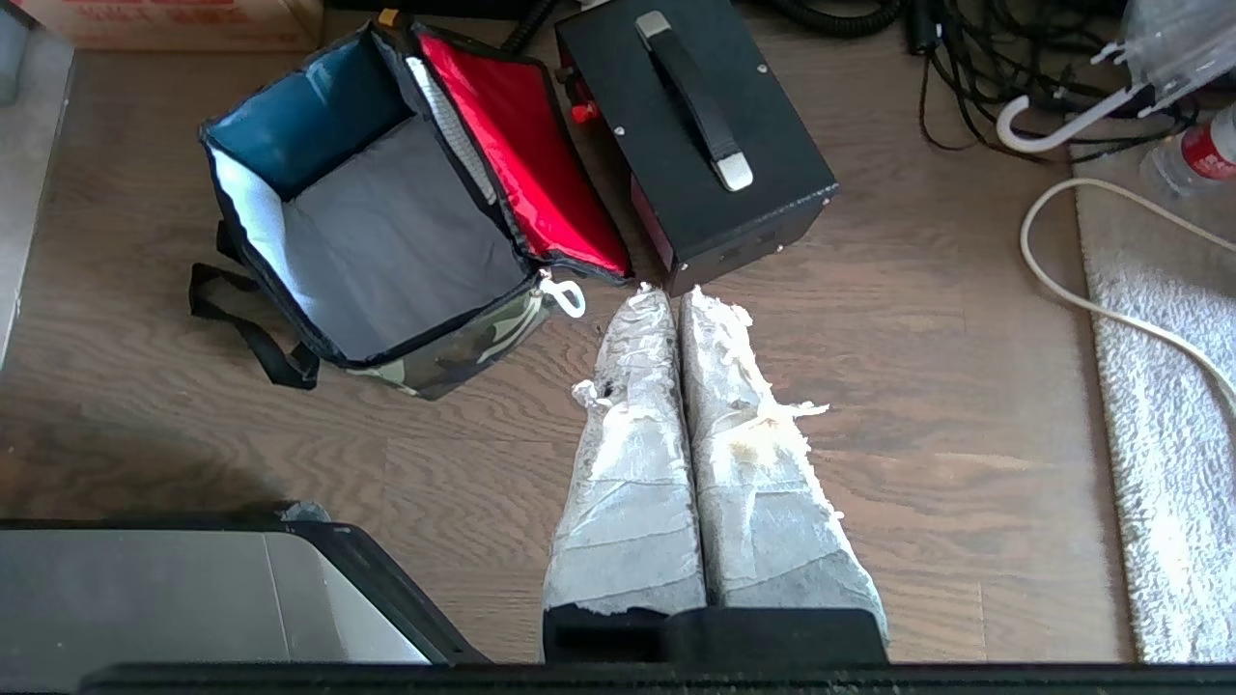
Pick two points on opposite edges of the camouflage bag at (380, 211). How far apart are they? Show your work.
Real span ≈ 33.2 cm
Edges: (299, 70), (474, 374)
Span in the image = √((474 − 299)² + (374 − 70)²) = 351 px
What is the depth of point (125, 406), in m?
0.686
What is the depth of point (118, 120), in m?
0.758
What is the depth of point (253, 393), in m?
0.685
